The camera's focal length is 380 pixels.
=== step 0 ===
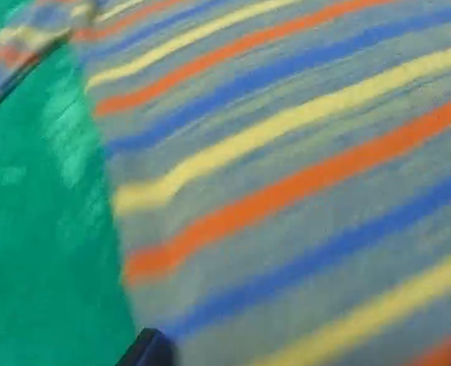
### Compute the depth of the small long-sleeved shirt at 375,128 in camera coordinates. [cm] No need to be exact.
Roughly 15 cm.

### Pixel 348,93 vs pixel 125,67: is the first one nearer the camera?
Yes.

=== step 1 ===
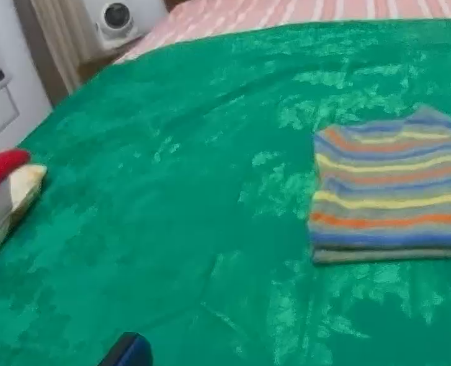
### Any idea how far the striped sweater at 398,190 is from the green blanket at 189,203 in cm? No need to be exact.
Roughly 25 cm.

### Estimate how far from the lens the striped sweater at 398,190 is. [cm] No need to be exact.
Roughly 39 cm.

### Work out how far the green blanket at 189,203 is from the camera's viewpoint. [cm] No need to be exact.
Roughly 48 cm.

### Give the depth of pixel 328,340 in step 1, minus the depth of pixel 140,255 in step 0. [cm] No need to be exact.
13 cm.

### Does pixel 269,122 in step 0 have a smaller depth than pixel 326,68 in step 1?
Yes.

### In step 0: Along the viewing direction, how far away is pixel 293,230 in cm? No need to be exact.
Roughly 14 cm.

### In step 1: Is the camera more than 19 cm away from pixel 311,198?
Yes.

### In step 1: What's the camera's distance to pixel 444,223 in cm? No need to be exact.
Roughly 33 cm.

